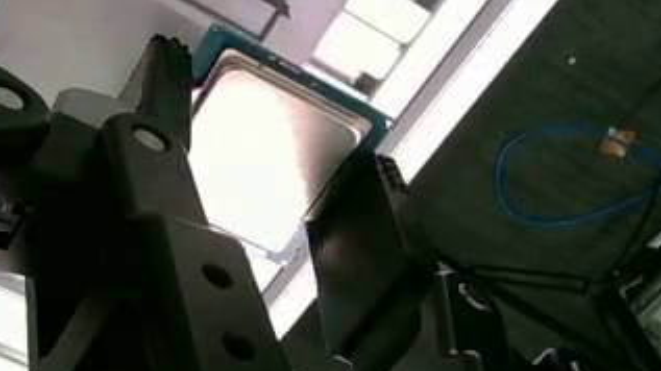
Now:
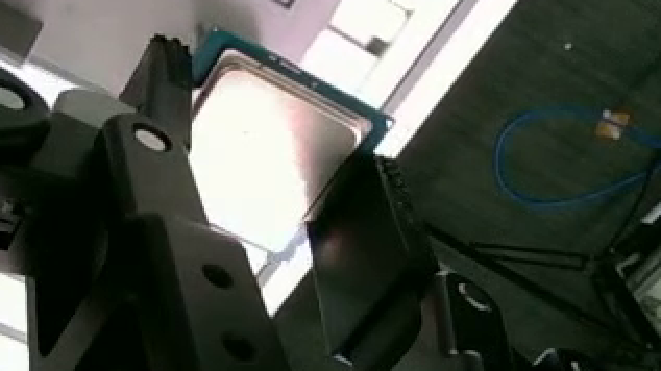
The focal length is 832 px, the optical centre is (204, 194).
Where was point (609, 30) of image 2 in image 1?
[616, 44]
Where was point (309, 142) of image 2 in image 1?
moved
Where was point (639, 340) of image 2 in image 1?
[643, 369]
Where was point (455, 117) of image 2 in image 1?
[454, 133]
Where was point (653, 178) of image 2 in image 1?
[659, 197]
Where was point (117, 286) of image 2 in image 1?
on the gripper
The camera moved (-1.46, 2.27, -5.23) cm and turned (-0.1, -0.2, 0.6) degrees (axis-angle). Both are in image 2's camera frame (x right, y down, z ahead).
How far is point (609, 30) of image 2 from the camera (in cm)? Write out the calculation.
In image 1: (616, 44)
Lens distortion: small
Corrected for the turn = (616, 44) rotated by (0.1, 0.2, -0.6) degrees = (618, 38)
Shift in x = 618 − 609 = 9 px, too small to triangulate
Estimated depth ≈ 126.6 cm
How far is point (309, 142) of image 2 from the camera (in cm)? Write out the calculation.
In image 1: it moved, so can't triangulate
Estimated depth ≈ 16.0 cm
